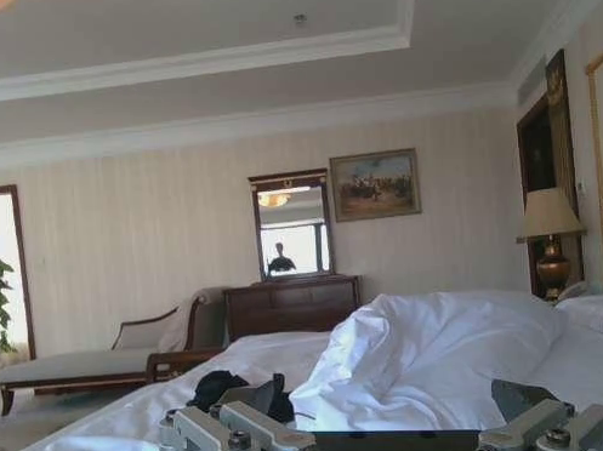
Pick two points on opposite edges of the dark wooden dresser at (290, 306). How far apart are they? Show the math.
Actual span ≈ 112.7 cm
Edge pixels: (227, 313), (359, 299)
Span in the image = sqrt((359 - 227)^2 + (313 - 299)^2) = 133 px
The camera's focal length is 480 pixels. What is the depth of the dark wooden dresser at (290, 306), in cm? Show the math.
Depth = focal length * actual span / span in the image = 480 * 112.7 / 133 = 406.7 cm
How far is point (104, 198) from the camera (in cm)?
453.9
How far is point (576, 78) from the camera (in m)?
2.97
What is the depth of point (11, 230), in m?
4.69
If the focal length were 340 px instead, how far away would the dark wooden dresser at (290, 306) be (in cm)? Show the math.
Depth = focal length * actual span / span in the image = 340 * 112.7 / 133 = 288.1 cm
